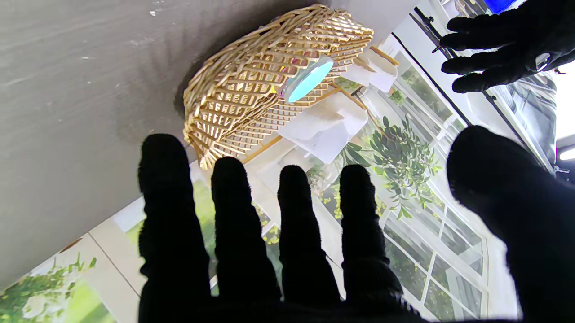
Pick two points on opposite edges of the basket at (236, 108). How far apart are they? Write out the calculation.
Real span ≈ 25.2 cm
Opposite edges: (184, 137), (350, 15)
Span in pixels = √((350 - 184)² + (137 - 15)²) = 206 px
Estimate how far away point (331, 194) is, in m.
0.661
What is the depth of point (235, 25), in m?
0.248
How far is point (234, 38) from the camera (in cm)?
26.5
